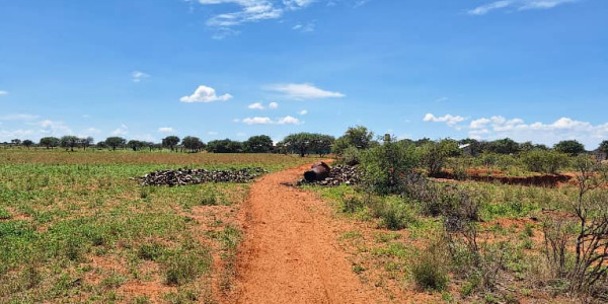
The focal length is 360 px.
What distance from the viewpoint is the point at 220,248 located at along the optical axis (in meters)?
11.5

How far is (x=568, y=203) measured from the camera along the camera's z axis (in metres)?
17.8

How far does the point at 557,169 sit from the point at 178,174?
3771cm

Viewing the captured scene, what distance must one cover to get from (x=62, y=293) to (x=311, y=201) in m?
13.7

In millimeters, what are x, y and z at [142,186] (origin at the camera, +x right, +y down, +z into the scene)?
(-11244, 2432, 24734)

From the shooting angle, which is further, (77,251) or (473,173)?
(473,173)

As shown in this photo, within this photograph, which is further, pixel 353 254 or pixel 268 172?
pixel 268 172

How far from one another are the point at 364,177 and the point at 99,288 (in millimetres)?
18531

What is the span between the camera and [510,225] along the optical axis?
47.1ft

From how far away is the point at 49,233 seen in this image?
12586 mm

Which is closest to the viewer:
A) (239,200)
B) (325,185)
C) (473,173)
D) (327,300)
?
(327,300)

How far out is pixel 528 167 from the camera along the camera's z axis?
3662 cm

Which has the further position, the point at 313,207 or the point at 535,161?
the point at 535,161

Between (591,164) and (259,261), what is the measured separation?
28.9ft

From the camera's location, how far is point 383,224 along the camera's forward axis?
46.9 ft

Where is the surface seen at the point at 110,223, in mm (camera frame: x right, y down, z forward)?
(-7635, 2826, 14062)

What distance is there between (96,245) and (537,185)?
3126 centimetres

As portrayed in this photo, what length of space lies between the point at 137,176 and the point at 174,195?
1021 cm

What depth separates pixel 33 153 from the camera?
7538 cm

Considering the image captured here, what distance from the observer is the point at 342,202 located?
763 inches

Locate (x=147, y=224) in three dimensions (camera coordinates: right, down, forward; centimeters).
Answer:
(-620, 287, 1407)

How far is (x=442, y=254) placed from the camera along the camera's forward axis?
31.8 ft

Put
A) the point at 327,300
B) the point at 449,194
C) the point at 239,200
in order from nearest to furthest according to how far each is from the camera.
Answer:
the point at 327,300 < the point at 449,194 < the point at 239,200
